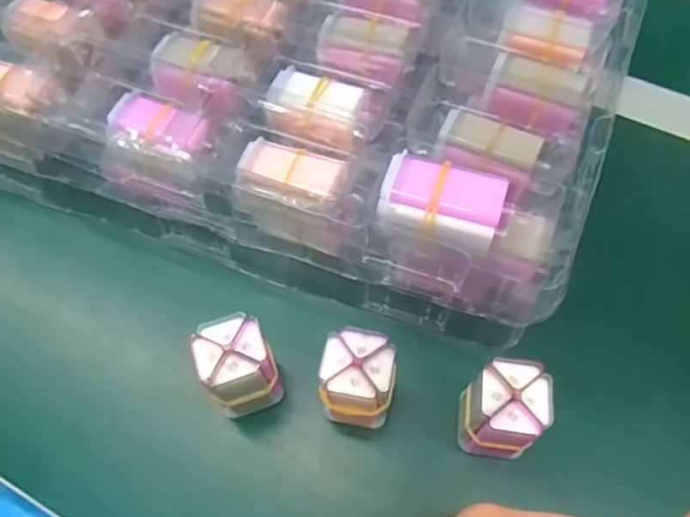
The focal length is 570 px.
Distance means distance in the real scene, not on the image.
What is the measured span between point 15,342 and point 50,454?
7.7 centimetres

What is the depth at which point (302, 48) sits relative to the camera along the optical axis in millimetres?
365

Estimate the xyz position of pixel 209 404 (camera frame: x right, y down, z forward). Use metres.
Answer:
(-0.076, 0.082, 0.321)

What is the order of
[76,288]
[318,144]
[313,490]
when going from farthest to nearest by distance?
1. [76,288]
2. [318,144]
3. [313,490]

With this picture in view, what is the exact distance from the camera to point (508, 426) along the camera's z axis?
25.8cm

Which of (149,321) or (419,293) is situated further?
(149,321)

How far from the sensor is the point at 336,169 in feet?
1.01

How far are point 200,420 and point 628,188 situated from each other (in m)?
0.30

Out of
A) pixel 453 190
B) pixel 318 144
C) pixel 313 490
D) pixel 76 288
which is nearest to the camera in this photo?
pixel 453 190

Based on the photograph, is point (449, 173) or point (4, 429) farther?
point (4, 429)

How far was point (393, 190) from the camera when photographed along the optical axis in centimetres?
26.4

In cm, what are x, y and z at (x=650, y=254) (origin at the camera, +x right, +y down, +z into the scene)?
(18.9, -0.2, 35.3)

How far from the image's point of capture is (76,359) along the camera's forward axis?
0.34m

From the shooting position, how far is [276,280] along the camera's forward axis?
14.04 inches

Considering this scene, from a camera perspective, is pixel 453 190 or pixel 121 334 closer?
pixel 453 190

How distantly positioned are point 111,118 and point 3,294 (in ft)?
0.47

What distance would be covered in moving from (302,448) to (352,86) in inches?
8.12

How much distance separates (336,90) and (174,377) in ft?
0.63

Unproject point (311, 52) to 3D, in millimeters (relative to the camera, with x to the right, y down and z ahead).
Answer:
(-21, -131, 366)

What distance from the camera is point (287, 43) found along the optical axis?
14.29 inches

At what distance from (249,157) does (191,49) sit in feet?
0.32

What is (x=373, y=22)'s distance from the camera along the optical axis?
0.36 meters

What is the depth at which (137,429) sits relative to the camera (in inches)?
12.67
